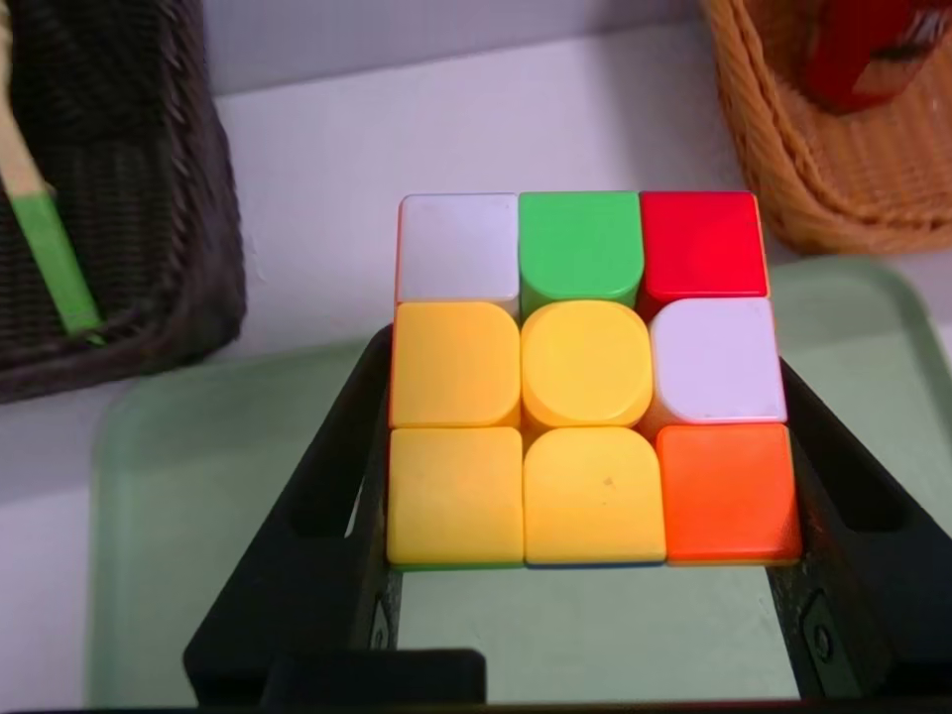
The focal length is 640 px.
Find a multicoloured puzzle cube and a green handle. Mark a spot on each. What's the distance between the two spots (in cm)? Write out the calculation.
Multicoloured puzzle cube: at (590, 486), depth ≈ 9.4 cm
Green handle: at (56, 262), depth ≈ 26.1 cm
Offset across the image ≈ 21.0 cm
Depth offset = 26.1 - 9.4 = 16.7 cm
Straight-line distance = √(offset across the image² + depth offset²) = √(21.0² + 16.7²) = 26.8 cm
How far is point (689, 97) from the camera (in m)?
0.355
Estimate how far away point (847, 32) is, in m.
0.293
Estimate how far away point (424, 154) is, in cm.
34.8
